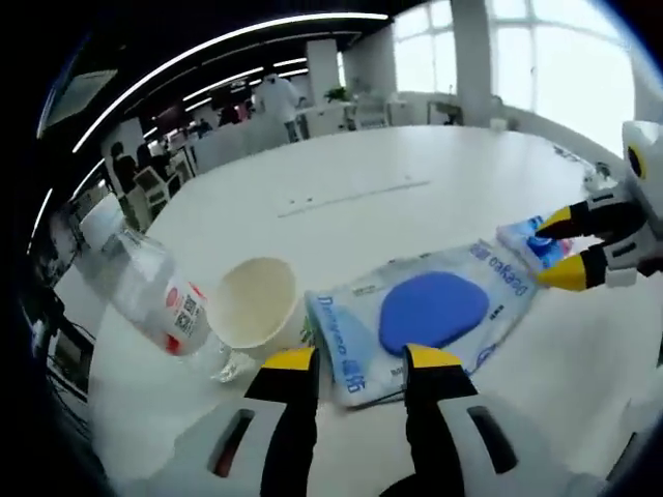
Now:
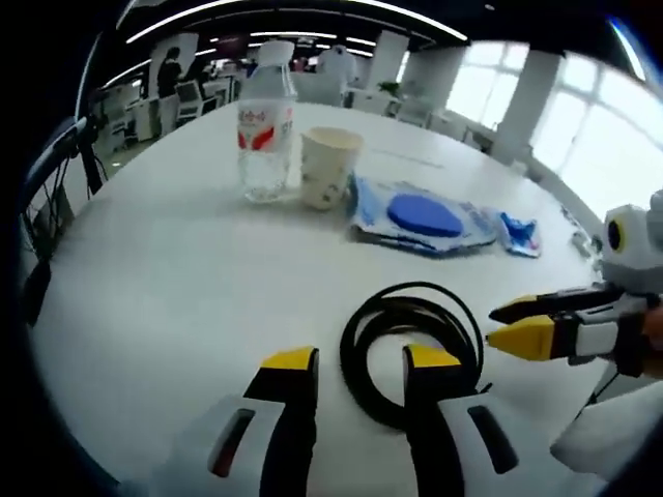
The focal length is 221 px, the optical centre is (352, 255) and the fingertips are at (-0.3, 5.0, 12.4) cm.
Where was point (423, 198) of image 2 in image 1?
[423, 276]
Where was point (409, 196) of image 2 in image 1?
[404, 284]
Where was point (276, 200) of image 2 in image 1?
[237, 373]
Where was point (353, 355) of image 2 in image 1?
out of view
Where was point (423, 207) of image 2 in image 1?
[427, 294]
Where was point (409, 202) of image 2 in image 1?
[407, 297]
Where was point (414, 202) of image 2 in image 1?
[414, 291]
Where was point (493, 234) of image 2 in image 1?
[528, 289]
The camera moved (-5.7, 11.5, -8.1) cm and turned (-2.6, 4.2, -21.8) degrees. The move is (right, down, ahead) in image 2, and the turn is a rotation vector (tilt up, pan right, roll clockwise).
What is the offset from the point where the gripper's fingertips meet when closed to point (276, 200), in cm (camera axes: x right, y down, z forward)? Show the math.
In image 1: (237, 373)
Lens distortion: too large to triangulate
Depth by eye: about 23.8 cm
Right of the camera: about -8.9 cm
Down from the camera: about -6.3 cm
From the fingertips = (right, down, depth) - fingertips = (-8.9, -6.3, 23.8) - (-0.3, 5.0, 12.4) = (-8.6, -11.3, 11.4) cm
Would closing now pinch that exact spot? no
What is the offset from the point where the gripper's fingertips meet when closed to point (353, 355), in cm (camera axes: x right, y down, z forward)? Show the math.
In image 1: out of view, so can't triangulate
Depth by eye: about 13.2 cm
Right of the camera: about 0.1 cm
Down from the camera: about 6.5 cm
From the fingertips = (right, down, depth) - fingertips = (0.1, 6.5, 13.2) - (-0.3, 5.0, 12.4) = (0.4, 1.5, 0.8) cm
Would closing now pinch that exact spot? maybe
